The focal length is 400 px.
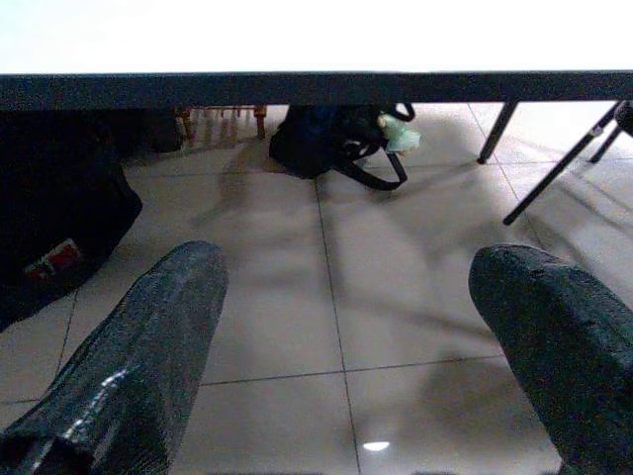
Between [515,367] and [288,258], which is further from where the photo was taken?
[288,258]

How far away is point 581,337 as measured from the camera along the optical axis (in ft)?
0.210

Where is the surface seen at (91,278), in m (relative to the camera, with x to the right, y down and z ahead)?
(-0.493, 0.099, 0.865)

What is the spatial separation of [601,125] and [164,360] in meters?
1.099

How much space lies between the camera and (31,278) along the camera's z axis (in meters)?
0.808

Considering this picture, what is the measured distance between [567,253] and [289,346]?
0.743 meters

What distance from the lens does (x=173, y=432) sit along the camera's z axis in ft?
0.230

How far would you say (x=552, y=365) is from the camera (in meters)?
0.072

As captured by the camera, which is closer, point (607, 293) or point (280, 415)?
point (607, 293)

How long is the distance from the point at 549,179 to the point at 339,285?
581mm

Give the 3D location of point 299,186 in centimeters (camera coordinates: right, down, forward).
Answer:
(-4.7, -12.2, 104.7)

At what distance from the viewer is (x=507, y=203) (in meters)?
1.090

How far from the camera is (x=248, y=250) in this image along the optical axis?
925mm

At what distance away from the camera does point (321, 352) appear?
0.823 m

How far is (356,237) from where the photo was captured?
0.976 m

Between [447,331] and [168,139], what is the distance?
875mm

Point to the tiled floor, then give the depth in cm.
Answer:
(326, 266), 92.4 cm
